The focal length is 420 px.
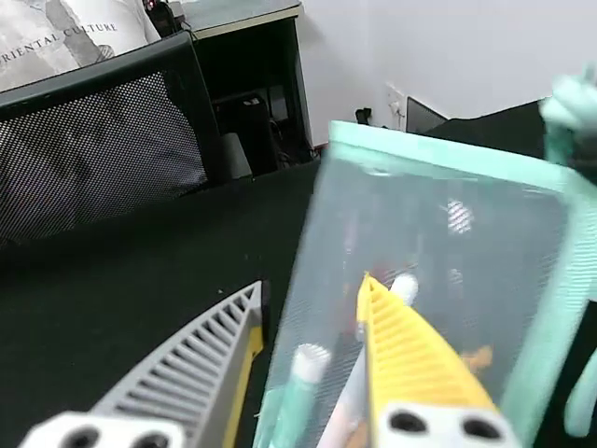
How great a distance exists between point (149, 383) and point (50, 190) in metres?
0.684

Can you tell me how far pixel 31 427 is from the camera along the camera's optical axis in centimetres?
32.2

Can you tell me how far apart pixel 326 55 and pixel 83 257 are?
185.9 centimetres

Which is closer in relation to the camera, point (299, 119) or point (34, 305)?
point (34, 305)

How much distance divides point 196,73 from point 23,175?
1.024 feet

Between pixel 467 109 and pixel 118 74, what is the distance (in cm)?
123.7

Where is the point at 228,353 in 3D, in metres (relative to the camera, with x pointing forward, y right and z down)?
(0.097, -0.014, 0.031)

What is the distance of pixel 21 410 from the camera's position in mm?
336

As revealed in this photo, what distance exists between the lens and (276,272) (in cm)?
41.1

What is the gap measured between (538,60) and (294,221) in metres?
0.941

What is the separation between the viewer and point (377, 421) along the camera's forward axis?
7.5 cm

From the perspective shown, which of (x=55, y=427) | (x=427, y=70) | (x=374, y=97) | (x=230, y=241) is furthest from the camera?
(x=374, y=97)

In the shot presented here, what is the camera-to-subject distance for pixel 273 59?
2122mm

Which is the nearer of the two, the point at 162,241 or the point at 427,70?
the point at 162,241

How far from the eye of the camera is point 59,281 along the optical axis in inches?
18.18

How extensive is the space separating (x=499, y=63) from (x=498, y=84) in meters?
0.061

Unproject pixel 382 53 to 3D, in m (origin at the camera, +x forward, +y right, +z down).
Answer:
(1.932, 0.428, -0.748)

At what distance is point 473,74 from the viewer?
1.340 meters

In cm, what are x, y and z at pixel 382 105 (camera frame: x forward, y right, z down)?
(215.2, 47.8, -57.5)

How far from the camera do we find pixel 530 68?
109.6 centimetres

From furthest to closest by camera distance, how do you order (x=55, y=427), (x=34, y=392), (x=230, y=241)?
(x=230, y=241) → (x=34, y=392) → (x=55, y=427)

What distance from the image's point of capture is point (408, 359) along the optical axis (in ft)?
0.305

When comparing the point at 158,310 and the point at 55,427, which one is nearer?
the point at 55,427
